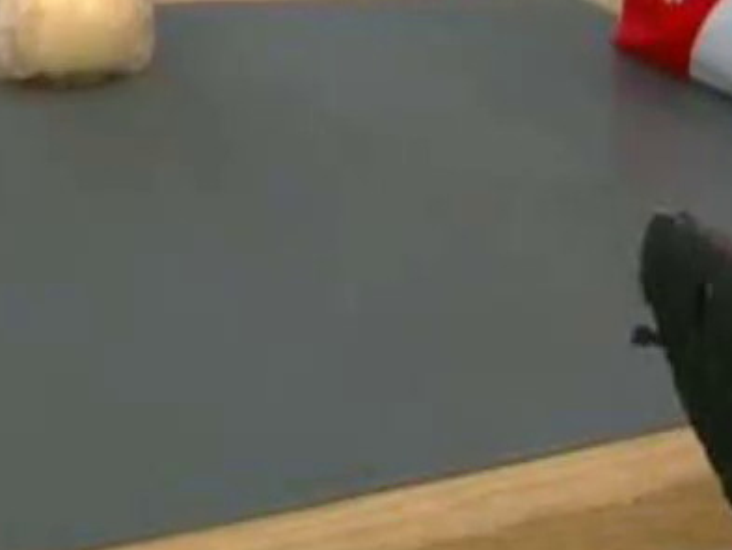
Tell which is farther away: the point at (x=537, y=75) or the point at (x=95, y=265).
The point at (x=537, y=75).
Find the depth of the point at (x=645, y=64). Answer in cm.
55.4 centimeters.
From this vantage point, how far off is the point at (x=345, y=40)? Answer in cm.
53.8 centimeters.
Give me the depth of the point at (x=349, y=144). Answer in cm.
41.2 centimeters.
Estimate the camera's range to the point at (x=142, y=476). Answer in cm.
22.6 centimeters.
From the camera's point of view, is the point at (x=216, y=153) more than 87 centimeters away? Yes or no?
No.
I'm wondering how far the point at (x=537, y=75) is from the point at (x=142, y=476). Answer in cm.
35.0 centimeters.
